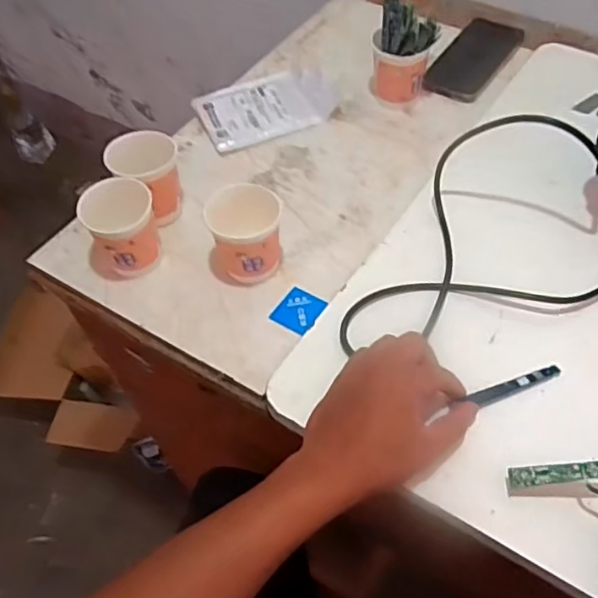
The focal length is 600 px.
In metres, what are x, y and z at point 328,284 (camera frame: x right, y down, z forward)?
(0.030, -0.012, 0.589)

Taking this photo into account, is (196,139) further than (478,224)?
Yes

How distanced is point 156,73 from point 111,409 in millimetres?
798

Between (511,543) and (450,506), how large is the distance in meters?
0.051

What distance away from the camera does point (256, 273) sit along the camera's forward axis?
1.966 ft

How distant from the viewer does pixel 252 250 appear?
55.7 cm

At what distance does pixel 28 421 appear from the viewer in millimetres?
1180

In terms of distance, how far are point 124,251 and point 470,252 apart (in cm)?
32.7

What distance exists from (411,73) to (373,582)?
2.566ft

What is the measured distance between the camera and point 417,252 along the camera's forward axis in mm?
580

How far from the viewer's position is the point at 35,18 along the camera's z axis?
1.607 meters

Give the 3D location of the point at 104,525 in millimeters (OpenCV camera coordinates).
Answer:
(-387, 454, 1159)

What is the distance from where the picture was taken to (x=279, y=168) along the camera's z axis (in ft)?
2.285

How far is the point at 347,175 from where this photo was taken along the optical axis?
0.684 m

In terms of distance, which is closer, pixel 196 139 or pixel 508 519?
pixel 508 519

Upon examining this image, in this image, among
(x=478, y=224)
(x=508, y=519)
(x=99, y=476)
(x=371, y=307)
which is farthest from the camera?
(x=99, y=476)

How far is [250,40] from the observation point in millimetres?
1197

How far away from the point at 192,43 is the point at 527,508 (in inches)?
46.18

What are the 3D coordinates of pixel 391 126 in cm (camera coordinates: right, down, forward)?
(10.9, -19.8, 72.6)

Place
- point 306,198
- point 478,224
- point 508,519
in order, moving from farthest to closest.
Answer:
point 306,198, point 478,224, point 508,519

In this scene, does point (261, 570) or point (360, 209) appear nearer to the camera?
point (261, 570)

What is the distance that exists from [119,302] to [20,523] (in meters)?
0.821

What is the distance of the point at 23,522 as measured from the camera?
1165mm
